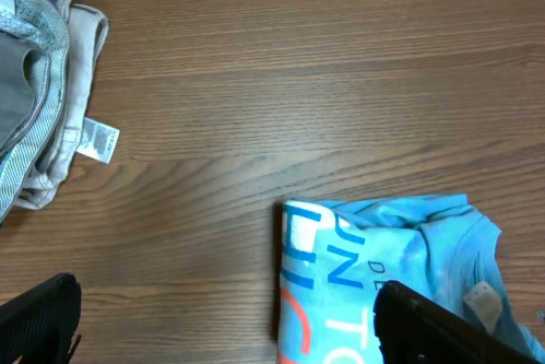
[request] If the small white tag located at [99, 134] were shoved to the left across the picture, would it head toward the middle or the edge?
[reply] The edge.
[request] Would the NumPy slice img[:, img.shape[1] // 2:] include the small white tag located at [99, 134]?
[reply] No.
